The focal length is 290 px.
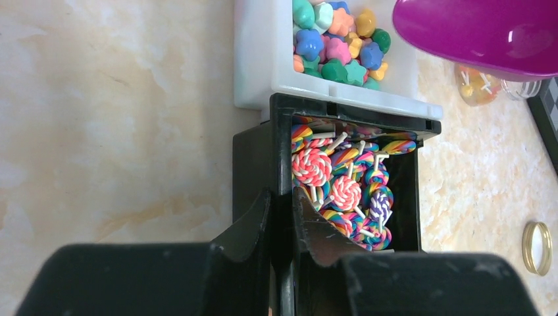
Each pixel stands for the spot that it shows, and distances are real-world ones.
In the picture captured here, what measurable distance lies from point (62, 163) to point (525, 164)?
617mm

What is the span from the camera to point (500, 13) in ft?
0.606

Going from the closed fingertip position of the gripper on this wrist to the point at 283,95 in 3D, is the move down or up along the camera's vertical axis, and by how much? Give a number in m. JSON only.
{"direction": "up", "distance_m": 0.049}

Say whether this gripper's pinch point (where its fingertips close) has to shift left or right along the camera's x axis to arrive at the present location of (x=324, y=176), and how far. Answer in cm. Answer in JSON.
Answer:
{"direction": "right", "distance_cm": 2.6}

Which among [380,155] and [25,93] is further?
[380,155]

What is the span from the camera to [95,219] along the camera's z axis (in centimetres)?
15.9

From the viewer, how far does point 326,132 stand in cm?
17.5

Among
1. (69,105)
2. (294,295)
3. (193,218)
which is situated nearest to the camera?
(294,295)

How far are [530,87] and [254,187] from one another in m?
0.569

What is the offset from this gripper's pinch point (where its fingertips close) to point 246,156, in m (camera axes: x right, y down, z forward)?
(-0.023, -0.020, 0.026)

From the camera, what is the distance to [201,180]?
0.627 ft

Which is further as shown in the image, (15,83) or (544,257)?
(544,257)

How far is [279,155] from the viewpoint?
5.17 inches

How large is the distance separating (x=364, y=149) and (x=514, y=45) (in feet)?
0.381

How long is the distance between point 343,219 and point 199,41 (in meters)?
0.160

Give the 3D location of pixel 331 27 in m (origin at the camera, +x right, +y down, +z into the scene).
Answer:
(0.037, -0.100, 0.217)

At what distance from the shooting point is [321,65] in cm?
21.2

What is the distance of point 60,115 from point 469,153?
0.436m

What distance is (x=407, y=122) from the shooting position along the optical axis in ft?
0.585

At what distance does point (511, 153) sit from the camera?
44.7cm

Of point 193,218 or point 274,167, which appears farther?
point 193,218

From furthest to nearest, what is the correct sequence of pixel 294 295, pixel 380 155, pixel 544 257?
pixel 544 257, pixel 380 155, pixel 294 295

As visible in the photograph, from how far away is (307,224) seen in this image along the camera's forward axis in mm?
95

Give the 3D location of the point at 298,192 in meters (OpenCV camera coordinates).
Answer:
(0.007, 0.016, 0.132)

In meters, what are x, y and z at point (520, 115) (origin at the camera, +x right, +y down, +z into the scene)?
(0.401, -0.072, 0.475)

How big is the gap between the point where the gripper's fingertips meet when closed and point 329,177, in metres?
0.044

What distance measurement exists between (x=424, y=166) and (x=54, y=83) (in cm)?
33.7
